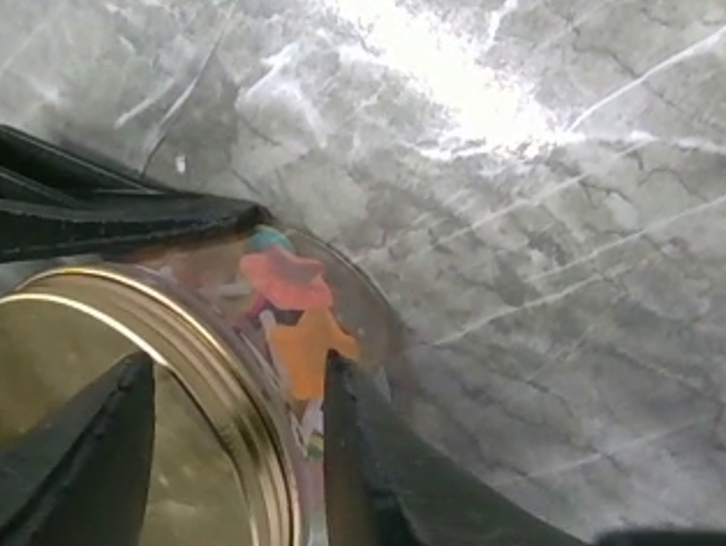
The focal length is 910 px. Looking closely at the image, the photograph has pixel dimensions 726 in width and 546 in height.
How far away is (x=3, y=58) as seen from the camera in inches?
9.66

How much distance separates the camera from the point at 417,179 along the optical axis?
0.19 metres

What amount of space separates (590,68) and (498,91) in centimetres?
1.8

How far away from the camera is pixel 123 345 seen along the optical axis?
0.15 m

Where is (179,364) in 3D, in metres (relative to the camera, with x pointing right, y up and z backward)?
(-0.031, -0.015, -0.150)

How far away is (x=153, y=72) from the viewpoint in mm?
220

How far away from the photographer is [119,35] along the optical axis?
0.730ft

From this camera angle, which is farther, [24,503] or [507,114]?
[507,114]

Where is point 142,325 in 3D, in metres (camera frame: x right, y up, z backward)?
(-0.038, -0.009, -0.153)

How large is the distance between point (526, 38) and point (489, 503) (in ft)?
0.36

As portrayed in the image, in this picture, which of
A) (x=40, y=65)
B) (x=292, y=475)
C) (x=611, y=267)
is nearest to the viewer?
(x=292, y=475)

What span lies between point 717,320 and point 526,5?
0.07 metres

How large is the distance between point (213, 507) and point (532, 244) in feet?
0.27

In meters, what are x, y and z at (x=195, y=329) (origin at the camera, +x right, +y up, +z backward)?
(-0.029, -0.010, -0.155)

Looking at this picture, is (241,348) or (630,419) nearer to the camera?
(241,348)

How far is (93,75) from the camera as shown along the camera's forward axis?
230mm

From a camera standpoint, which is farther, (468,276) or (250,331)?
(468,276)

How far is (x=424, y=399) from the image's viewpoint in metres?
0.21

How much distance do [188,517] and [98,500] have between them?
5.4 cm

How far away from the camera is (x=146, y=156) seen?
22.9 centimetres

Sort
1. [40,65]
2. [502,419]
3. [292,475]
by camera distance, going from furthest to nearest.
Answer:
[40,65] → [502,419] → [292,475]

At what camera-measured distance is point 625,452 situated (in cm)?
18.9

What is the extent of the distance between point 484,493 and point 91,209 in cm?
13.2
